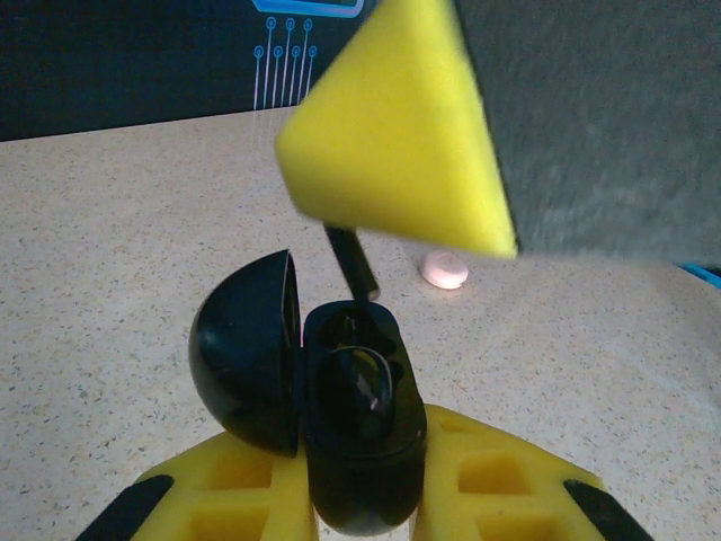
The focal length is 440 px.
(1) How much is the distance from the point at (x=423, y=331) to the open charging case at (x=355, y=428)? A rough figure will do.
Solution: Roughly 320 mm.
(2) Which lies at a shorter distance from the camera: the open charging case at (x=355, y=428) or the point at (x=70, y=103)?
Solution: The open charging case at (x=355, y=428) is the nearer one.
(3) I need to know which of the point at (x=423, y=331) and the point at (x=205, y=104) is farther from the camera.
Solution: The farther one is the point at (x=205, y=104).
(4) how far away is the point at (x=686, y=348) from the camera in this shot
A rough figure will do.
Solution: 445 mm, roughly.
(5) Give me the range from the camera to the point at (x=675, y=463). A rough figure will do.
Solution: Depth: 326 mm.
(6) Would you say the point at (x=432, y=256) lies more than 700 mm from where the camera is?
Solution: No.
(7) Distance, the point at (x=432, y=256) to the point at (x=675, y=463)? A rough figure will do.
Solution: 256 mm
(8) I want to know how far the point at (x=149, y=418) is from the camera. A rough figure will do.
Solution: Maybe 263 mm.
